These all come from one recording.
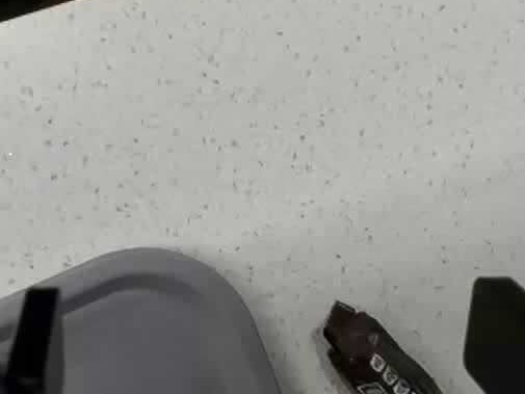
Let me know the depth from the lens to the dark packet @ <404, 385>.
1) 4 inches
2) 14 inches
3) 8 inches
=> 2)
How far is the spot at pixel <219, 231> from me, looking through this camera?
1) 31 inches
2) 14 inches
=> 2)
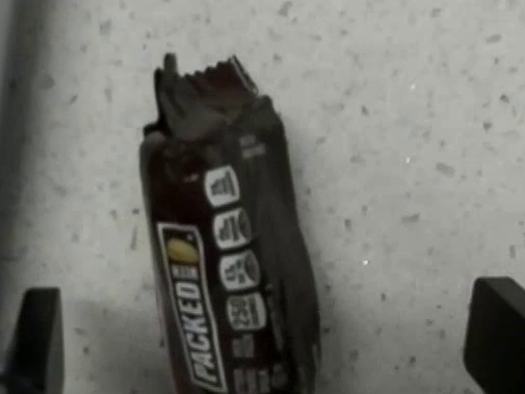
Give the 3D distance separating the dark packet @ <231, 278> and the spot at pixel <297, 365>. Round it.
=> 1 inch
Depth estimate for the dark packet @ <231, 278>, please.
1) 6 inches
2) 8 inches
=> 1)
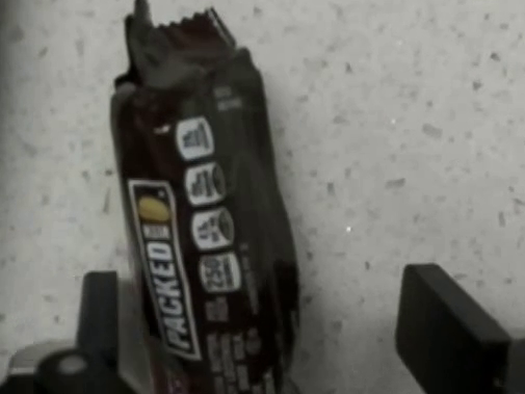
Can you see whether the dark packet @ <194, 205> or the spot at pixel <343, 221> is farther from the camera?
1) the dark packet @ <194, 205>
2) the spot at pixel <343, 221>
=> 2)
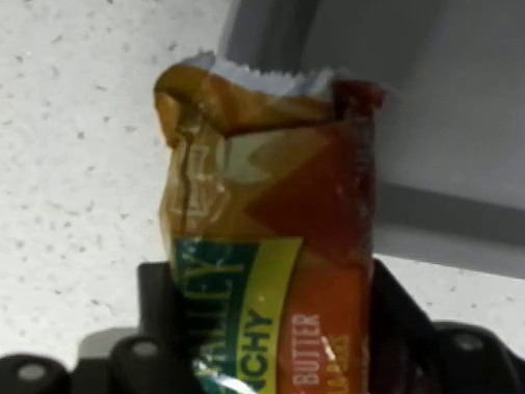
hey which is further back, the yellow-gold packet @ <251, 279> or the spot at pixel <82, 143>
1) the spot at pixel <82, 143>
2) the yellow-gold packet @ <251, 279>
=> 1)
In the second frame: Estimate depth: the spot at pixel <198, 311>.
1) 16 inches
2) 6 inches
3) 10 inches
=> 2)
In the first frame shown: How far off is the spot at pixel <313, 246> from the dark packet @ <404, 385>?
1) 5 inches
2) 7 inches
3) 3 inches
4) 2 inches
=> 3)
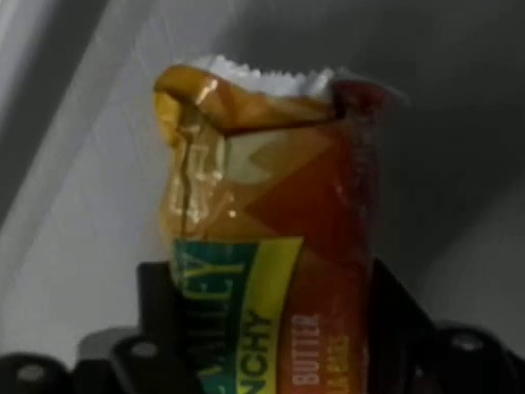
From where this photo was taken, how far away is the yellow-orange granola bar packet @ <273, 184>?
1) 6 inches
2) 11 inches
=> 1)
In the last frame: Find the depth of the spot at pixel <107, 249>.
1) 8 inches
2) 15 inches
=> 1)
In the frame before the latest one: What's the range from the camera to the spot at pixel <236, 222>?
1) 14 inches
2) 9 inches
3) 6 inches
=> 3)
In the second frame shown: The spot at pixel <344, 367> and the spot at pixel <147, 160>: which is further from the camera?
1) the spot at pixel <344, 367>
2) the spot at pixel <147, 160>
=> 1)
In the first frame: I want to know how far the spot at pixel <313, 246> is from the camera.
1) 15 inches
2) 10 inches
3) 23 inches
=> 1)
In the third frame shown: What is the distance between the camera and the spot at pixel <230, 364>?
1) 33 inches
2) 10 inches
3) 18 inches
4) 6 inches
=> 4)
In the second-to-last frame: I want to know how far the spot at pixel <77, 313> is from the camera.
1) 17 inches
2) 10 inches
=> 2)
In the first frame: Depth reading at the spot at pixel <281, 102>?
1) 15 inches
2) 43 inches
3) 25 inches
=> 1)
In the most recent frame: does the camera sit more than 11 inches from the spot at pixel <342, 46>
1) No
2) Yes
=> 1)
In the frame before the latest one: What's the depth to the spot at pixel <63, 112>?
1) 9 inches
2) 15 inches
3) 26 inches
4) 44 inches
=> 1)
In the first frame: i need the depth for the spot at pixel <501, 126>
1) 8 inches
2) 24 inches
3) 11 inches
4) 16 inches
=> 4)
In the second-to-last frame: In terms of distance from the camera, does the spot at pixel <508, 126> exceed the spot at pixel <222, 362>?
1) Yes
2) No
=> 1)
